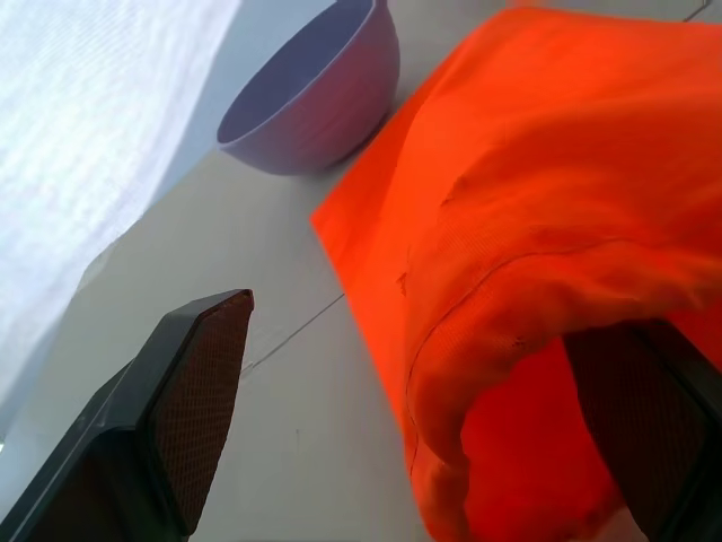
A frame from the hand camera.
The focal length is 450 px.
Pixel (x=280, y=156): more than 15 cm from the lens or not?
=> Yes
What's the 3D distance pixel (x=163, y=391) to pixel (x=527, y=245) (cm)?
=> 5.7
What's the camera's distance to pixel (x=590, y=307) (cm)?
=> 6.3
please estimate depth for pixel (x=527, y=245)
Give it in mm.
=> 68
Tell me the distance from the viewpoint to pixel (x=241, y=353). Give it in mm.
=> 95
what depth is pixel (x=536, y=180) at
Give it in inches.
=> 3.3
